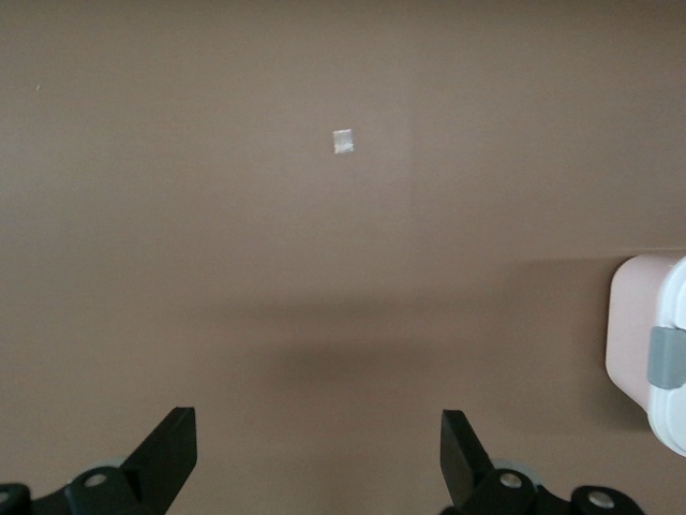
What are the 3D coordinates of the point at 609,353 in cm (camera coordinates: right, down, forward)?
(36.0, 12.5, 56.4)

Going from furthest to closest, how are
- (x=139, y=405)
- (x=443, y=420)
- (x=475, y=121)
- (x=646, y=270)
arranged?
1. (x=139, y=405)
2. (x=475, y=121)
3. (x=646, y=270)
4. (x=443, y=420)

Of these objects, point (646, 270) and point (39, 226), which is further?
point (39, 226)

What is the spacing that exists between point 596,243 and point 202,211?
0.536 m

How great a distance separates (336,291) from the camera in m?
0.576

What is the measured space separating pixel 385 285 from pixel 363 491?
31.7 centimetres

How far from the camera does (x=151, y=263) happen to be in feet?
1.898

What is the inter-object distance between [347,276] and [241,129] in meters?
0.242

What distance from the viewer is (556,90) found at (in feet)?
1.740

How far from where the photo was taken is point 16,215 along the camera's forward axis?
0.575m

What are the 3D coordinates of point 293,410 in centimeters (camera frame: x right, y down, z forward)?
(-7.7, 21.6, 60.3)

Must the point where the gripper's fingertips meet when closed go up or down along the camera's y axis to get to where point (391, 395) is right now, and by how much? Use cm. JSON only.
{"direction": "down", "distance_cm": 12.9}

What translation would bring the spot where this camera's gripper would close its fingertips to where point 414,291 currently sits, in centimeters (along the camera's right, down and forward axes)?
(10.4, -2.2, 40.8)

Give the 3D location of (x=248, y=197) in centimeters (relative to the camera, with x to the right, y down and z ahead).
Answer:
(-13.3, -8.7, 56.1)

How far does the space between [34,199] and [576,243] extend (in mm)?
744

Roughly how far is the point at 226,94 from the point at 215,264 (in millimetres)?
226

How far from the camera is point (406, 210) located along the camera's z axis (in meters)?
0.557

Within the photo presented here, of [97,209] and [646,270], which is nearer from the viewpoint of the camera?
[646,270]

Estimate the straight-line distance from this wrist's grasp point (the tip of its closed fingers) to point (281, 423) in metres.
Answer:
0.483

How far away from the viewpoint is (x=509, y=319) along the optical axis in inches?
22.60

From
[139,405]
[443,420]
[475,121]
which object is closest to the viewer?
[443,420]

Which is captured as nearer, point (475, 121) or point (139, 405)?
point (475, 121)

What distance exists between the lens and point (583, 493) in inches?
3.91

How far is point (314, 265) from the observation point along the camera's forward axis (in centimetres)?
57.2

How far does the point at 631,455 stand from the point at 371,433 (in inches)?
14.87

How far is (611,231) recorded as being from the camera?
1.815 feet

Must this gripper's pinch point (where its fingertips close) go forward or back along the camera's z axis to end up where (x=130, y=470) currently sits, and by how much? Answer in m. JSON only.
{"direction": "back", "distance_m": 0.049}
